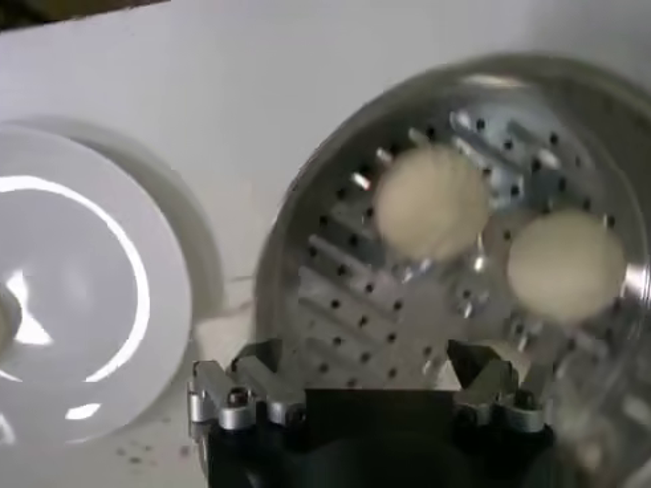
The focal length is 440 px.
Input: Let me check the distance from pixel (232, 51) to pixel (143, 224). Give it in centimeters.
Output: 18.9 cm
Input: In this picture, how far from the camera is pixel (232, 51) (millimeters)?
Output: 422 mm
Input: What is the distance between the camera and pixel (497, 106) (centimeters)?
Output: 29.3 cm
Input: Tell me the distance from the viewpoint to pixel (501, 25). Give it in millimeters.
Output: 425 mm
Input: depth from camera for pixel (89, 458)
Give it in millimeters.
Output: 490 mm
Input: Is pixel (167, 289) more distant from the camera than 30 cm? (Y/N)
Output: Y
